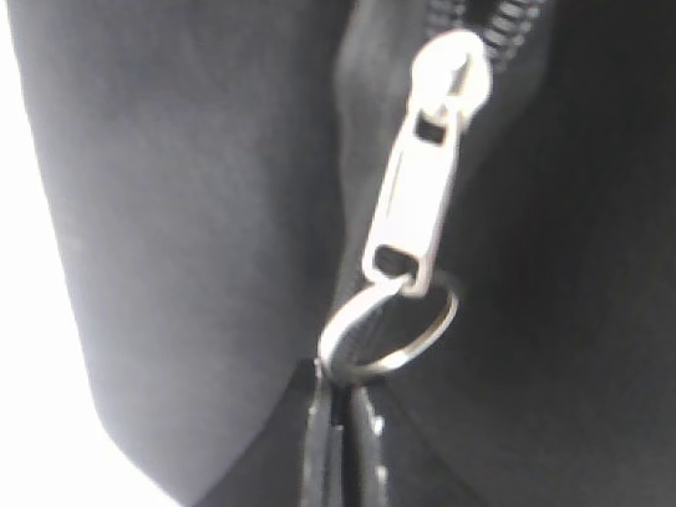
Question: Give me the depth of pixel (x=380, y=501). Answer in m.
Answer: It's about 0.074 metres away.

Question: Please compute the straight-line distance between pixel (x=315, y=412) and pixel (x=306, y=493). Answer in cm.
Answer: About 2.0 centimetres, straight-line.

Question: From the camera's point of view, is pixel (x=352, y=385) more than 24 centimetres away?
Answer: No.

